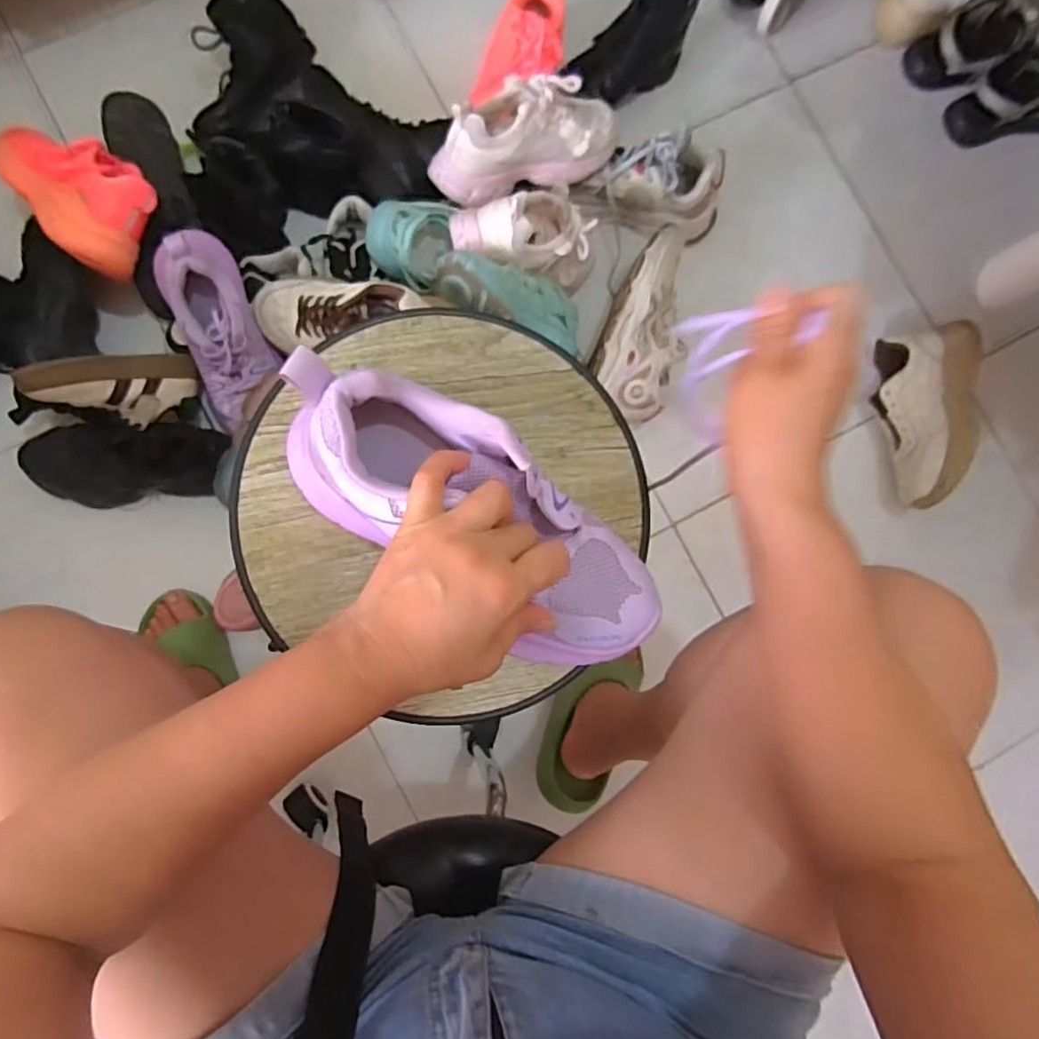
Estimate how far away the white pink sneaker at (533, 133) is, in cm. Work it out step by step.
Edges: (427, 170), (616, 133)
Physical span across the line of sight ≈ 23.4 cm
Apparent span = sqrt((616 - 427)^2 + (170 - 133)^2) = 193 px
Focal length ≈ 630 px
Distance from the camera = focal length * physical span / apparent span = 630 * 23.4 / 193 = 76.4 cm
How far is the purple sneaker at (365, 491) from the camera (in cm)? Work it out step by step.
Edges: (281, 369), (649, 636)
Physical span across the line of sight ≈ 26.8 cm
Apparent span = sqrt((649 - 281)^2 + (636 - 369)^2) = 455 px
Distance from the camera = focal length * physical span / apparent span = 630 * 26.8 / 455 = 37.1 cm
